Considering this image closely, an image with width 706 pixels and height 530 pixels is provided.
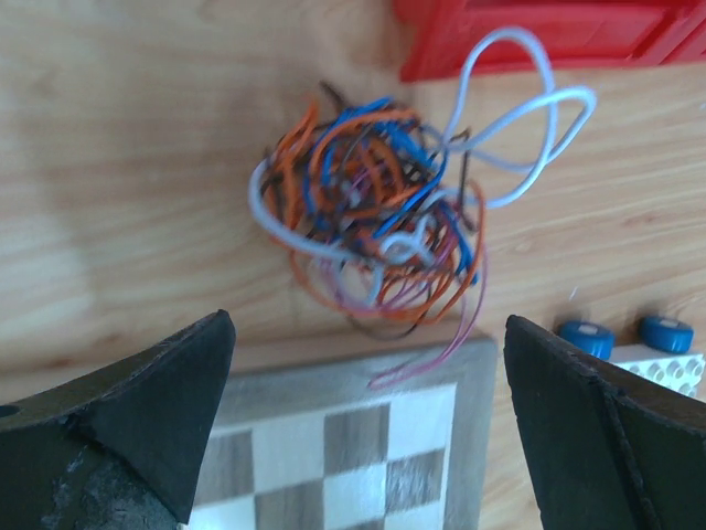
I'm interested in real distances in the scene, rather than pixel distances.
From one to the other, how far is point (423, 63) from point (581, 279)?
16.1 centimetres

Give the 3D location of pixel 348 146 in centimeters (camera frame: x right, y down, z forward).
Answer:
(-0.2, -4.3, 17.5)

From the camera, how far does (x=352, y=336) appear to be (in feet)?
0.699

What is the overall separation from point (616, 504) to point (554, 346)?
40 mm

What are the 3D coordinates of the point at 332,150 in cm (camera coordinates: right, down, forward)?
(-0.7, -4.1, 17.4)

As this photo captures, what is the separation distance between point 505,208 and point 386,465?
0.436 feet

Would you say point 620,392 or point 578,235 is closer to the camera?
point 620,392

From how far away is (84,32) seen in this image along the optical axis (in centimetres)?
15.7

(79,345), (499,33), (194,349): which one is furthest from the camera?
(79,345)

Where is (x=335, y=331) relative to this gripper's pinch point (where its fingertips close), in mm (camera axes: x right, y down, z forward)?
(-12, 11, 66)

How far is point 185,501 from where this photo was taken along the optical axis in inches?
4.56

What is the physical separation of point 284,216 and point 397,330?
75 millimetres

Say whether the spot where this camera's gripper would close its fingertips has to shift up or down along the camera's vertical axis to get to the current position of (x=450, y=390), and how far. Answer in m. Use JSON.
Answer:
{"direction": "down", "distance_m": 0.038}

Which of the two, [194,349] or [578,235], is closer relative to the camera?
[194,349]

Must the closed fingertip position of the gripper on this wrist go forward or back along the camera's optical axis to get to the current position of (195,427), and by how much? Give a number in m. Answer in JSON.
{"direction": "back", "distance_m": 0.028}

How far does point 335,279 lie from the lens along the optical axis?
0.203 metres

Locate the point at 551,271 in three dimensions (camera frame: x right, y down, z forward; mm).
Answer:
(105, 3, 249)

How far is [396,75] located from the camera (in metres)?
0.194

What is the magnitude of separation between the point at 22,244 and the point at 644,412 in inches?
7.41

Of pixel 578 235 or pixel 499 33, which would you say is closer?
pixel 499 33

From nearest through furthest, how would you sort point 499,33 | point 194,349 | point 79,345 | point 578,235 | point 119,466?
point 119,466
point 194,349
point 499,33
point 79,345
point 578,235

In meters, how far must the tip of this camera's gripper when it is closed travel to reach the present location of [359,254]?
0.033

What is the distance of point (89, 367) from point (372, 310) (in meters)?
0.113

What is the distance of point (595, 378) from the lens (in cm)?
9.3

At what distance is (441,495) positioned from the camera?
0.231 metres

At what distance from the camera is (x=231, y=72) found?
6.86 inches

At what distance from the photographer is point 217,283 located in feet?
0.631
